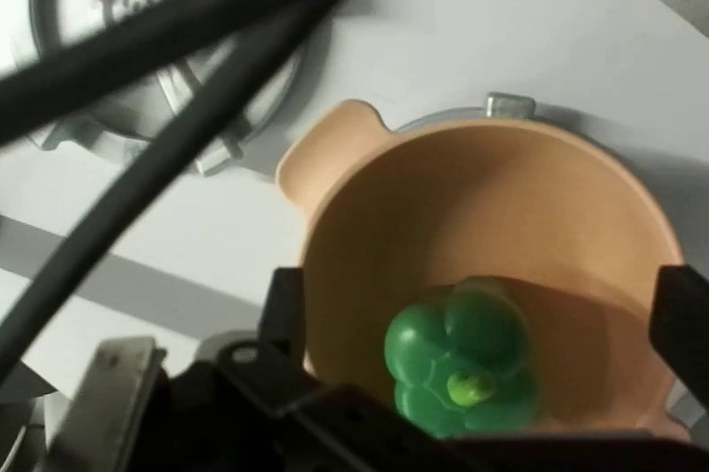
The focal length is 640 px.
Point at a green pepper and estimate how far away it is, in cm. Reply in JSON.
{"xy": [455, 348], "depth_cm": 19.0}
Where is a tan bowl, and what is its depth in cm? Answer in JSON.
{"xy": [439, 205], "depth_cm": 22.7}
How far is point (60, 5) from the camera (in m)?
0.27
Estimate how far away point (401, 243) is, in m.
0.23
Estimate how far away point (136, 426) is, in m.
0.09
